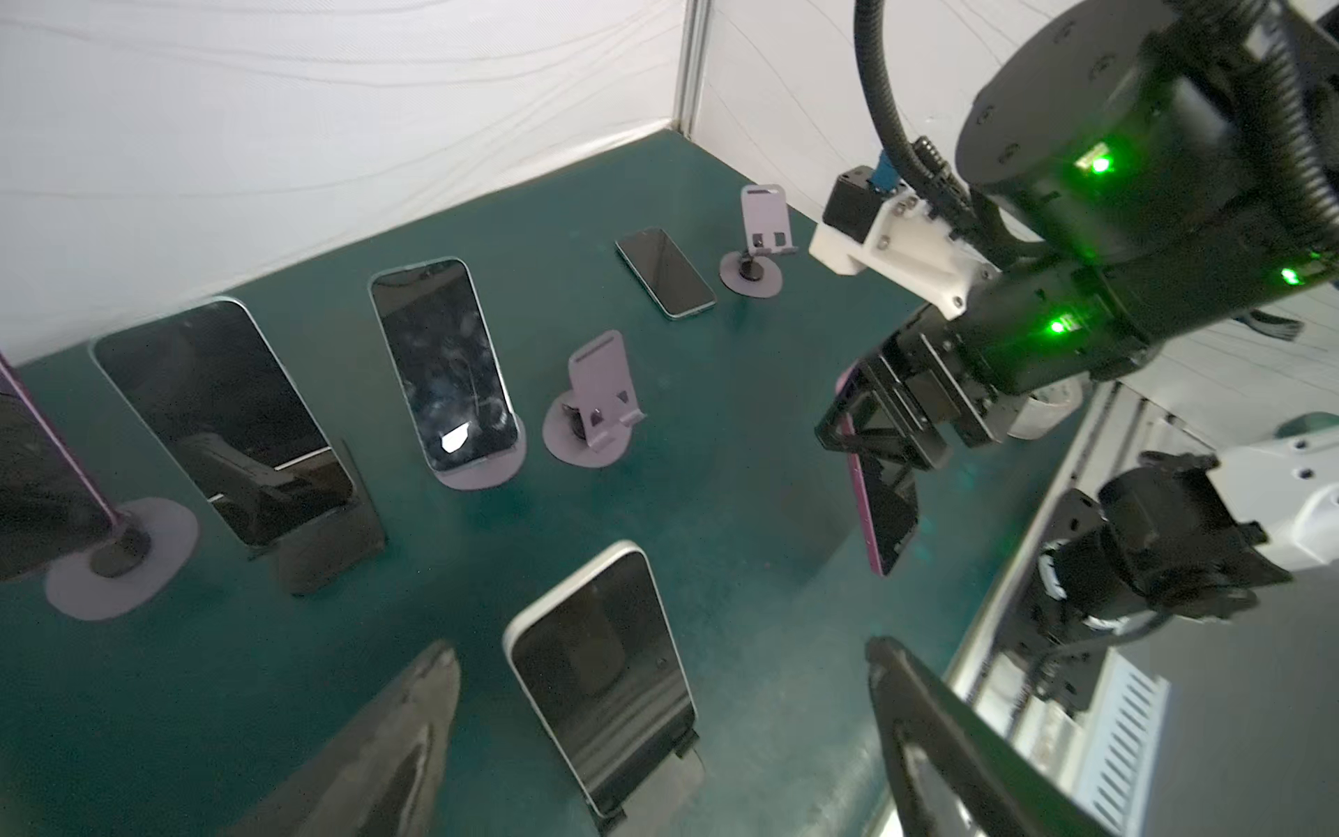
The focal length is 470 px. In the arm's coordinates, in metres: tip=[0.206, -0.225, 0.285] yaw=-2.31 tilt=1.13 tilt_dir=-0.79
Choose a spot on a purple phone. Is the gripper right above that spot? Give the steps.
Purple phone: at (888, 508)
Going straight down, the gripper lands at: (615, 745)
Gap right in the picture ≈ 0.180 m
Gap up in the picture ≈ 0.125 m
Picture right, in the arm's axes = (cos(yaw), sin(yaw)) = (cos(-2.31), sin(-2.31)) = (-0.674, -0.739)
Picture up, in the arm's axes = (-sin(yaw), cos(yaw)) = (0.739, -0.674)
Move = gap right × picture right + gap up × picture up = 0.180 × (-0.674, -0.739) + 0.125 × (0.739, -0.674) = (-0.029, -0.217) m
Target = tip + move = (0.206, -0.225) + (-0.029, -0.217) = (0.177, -0.442) m
Distance to move = √((-0.029)² + (-0.217)²) = 0.219 m
Lined up (within 0.02 m)? 0.219 ≥ 0.02, so no
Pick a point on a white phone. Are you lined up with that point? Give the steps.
White phone: at (602, 674)
Going straight down, the gripper lands at: (615, 745)
Gap right in the picture ≈ -0.010 m
Gap up in the picture ≈ 0.024 m
Picture right, in the arm's axes = (cos(yaw), sin(yaw)) = (cos(-2.31), sin(-2.31)) = (-0.674, -0.739)
Picture up, in the arm's axes = (-sin(yaw), cos(yaw)) = (0.739, -0.674)
Move = gap right × picture right + gap up × picture up = -0.010 × (-0.674, -0.739) + 0.024 × (0.739, -0.674) = (0.024, -0.009) m
Target = tip + move = (0.206, -0.225) + (0.024, -0.009) = (0.230, -0.234) m
Distance to move = √(0.024² + (-0.009)²) = 0.026 m
Lined up (within 0.02 m)? 0.026 ≥ 0.02, so no
